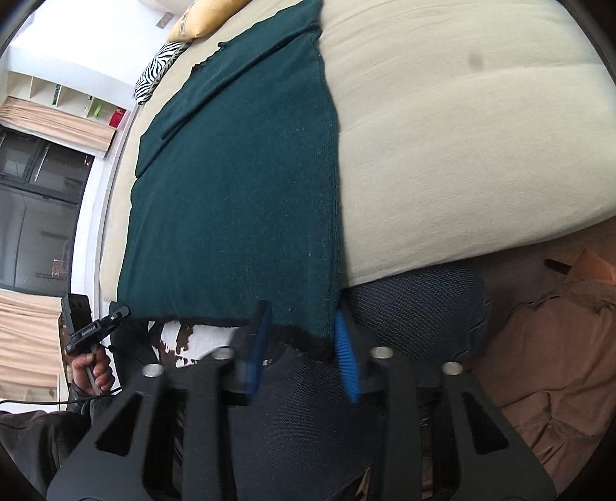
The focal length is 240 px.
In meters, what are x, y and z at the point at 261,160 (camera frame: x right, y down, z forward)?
(-0.037, -0.081, 0.210)

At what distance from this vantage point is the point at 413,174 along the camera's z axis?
12.7 cm

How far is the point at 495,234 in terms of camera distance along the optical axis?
9.4 cm

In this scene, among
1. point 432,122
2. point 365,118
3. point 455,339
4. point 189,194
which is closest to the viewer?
point 455,339

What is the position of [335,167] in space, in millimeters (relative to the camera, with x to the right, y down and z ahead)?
(25, -56, 159)

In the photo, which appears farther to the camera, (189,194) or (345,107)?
(189,194)

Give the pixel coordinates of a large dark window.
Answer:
[34,215]

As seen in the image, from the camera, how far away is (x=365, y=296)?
12.7 cm

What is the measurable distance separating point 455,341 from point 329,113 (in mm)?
189

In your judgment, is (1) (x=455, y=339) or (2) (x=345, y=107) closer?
(1) (x=455, y=339)

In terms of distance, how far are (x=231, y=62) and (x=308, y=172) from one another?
1.094 feet

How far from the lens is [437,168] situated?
0.392 feet

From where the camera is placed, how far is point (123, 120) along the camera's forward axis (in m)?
1.768

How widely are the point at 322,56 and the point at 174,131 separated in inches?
13.04

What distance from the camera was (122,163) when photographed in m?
0.727

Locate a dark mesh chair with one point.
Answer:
[419, 308]

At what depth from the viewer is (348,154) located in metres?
0.156

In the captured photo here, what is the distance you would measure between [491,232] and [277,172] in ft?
0.538

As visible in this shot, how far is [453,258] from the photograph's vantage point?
108 mm

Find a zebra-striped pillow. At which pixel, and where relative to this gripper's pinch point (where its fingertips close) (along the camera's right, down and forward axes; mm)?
(158, 69), offset (-623, -813, 545)
